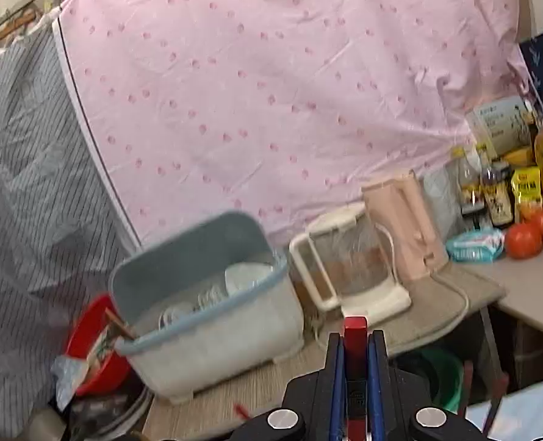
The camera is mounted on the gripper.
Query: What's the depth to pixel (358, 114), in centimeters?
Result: 95.4 cm.
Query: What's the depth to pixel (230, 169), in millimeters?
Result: 953 mm.
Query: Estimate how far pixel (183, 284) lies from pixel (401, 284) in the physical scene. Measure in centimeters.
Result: 53.2 cm.
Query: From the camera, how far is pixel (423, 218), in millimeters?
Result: 758 mm.
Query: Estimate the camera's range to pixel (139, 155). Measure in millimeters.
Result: 933 mm.
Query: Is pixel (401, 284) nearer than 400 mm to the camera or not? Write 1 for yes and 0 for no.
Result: 0
